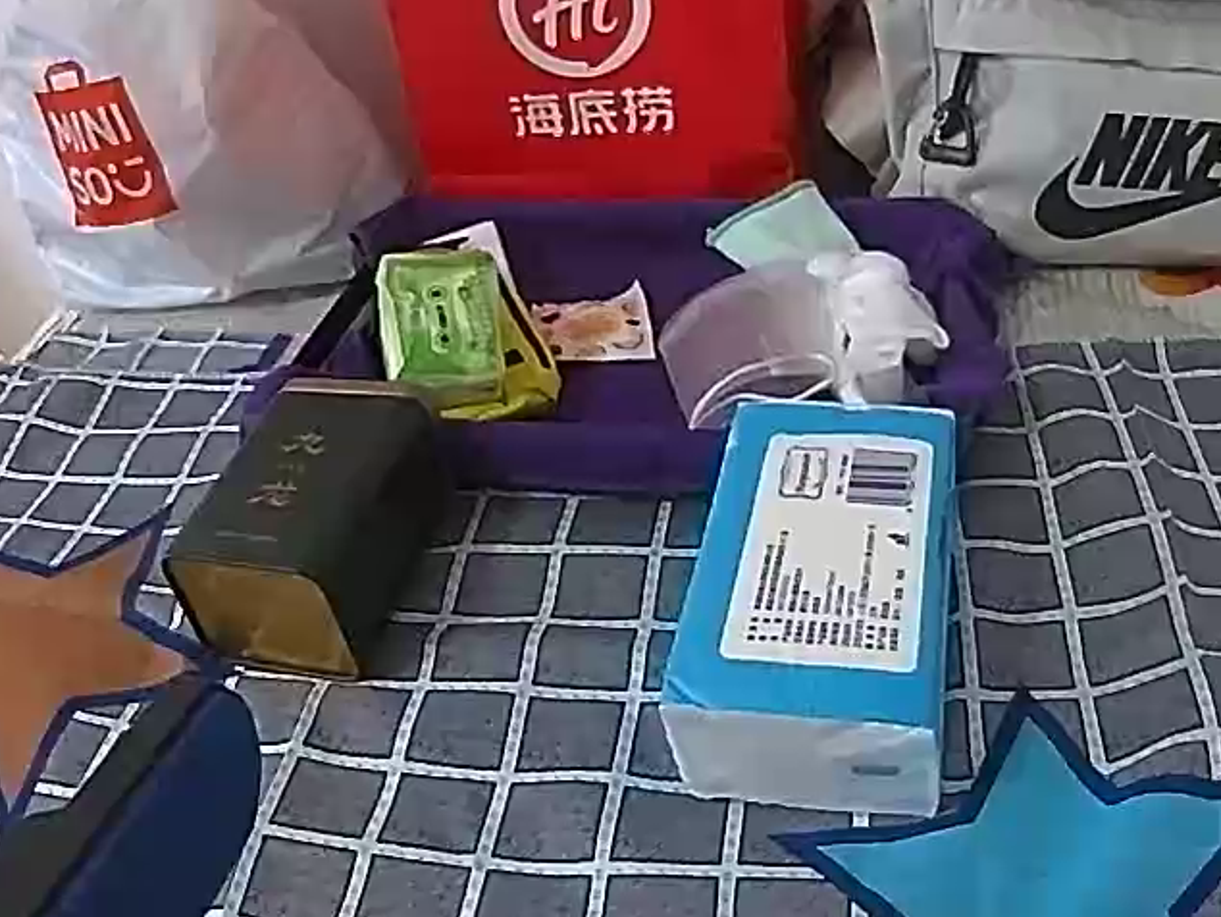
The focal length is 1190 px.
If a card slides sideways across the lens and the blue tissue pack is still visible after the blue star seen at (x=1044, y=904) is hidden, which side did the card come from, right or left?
right
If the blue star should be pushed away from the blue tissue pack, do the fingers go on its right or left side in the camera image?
left
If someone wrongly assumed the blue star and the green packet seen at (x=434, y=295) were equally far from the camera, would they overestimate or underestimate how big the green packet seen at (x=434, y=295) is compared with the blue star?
underestimate
